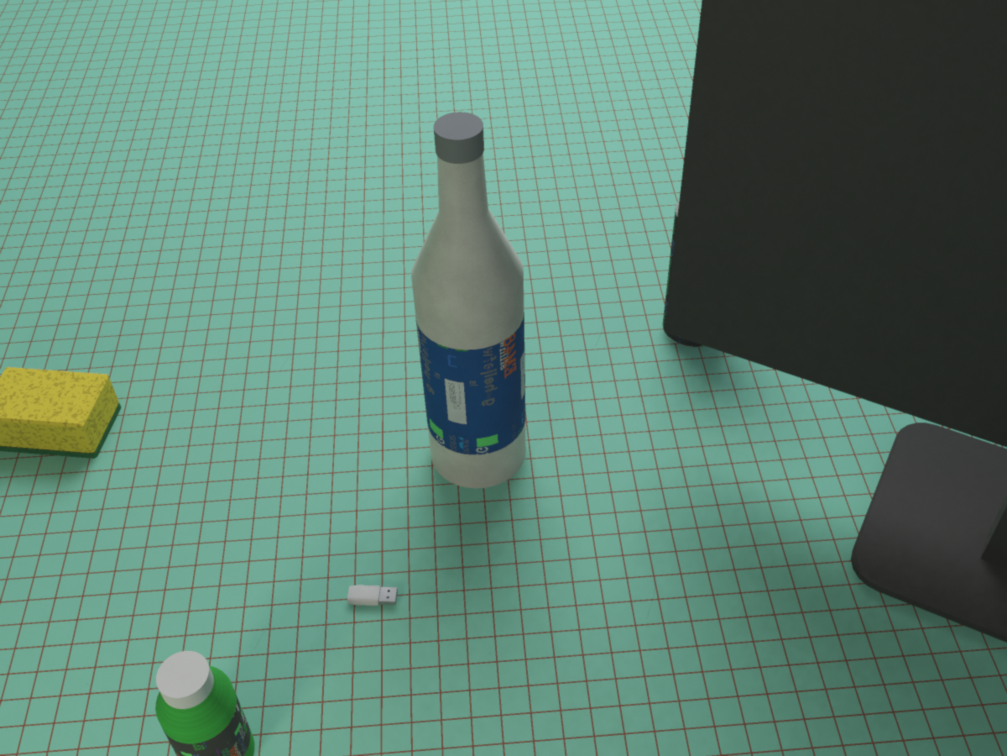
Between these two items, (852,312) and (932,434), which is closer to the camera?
(852,312)

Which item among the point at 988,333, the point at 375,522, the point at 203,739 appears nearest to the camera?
the point at 203,739

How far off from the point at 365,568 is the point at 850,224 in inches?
16.16

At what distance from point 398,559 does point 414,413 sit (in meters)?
0.144

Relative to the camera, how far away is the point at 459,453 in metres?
0.821

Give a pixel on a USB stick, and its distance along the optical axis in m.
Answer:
[372,595], 0.774 m

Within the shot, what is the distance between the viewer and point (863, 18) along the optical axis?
595 millimetres

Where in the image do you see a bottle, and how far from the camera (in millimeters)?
(200, 709), 635 millimeters

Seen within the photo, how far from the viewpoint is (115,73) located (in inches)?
50.83

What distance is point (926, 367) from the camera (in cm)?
72.7

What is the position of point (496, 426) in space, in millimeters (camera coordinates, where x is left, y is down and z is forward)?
(5, 35, 801)

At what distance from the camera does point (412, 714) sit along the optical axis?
0.718m

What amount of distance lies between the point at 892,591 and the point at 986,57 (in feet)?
1.213

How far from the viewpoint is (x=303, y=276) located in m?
1.027

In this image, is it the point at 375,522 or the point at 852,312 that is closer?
the point at 852,312

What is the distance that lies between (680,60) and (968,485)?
0.658m

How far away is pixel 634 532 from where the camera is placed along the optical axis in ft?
2.676

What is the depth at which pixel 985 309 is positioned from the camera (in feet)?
2.219

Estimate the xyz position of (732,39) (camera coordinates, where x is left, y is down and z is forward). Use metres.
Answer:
(-0.134, -0.197, 0.641)
